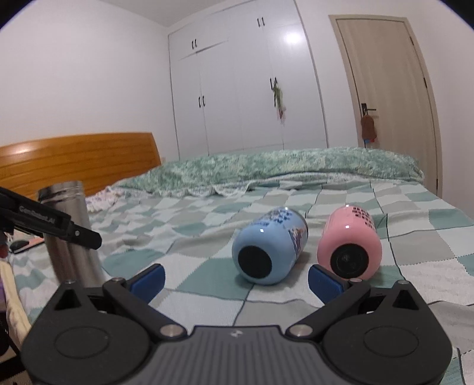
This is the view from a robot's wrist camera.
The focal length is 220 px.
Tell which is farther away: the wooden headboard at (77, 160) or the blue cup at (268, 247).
wooden headboard
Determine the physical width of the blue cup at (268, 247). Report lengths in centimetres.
8.1
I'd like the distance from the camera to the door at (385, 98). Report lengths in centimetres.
153.7
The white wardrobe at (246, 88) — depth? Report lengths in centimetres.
206.7
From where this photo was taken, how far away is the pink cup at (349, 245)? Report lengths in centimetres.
22.2
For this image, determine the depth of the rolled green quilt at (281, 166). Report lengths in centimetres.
98.4
